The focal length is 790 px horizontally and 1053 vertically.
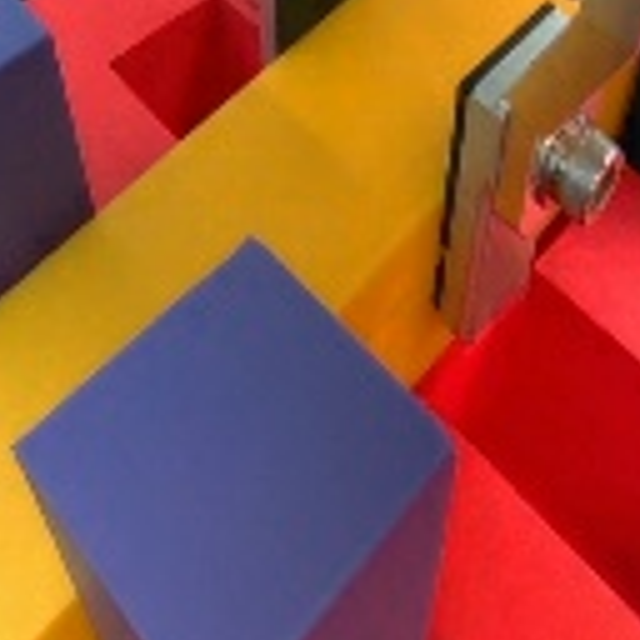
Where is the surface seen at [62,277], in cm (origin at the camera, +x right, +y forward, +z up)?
(-3.7, 11.5, 0.5)

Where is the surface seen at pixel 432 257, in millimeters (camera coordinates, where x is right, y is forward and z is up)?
(18, 127, 8)

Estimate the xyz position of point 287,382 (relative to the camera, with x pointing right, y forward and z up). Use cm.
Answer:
(-0.3, 7.6, -0.5)

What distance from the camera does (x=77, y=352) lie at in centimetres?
10.8

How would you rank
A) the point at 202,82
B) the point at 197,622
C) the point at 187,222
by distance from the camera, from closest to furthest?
1. the point at 197,622
2. the point at 187,222
3. the point at 202,82

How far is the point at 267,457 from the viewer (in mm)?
72

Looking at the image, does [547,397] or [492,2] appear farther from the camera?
[547,397]

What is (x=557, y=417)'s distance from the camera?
17.1cm

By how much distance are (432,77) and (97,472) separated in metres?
0.084

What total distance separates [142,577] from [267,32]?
0.091 meters

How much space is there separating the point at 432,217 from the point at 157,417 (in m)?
0.059

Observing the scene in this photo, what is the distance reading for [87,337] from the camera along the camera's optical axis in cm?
10.9

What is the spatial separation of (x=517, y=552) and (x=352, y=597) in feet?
0.223

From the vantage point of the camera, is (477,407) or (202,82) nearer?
(477,407)

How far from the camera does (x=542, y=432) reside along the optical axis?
177 millimetres

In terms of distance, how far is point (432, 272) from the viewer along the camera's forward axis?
130 millimetres

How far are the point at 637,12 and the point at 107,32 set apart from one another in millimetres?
141

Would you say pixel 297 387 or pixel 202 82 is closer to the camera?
pixel 297 387

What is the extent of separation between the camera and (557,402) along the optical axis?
0.169 meters

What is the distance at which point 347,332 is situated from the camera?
78 millimetres

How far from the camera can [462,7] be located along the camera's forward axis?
0.142 m

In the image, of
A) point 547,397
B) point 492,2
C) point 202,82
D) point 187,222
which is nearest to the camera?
point 187,222
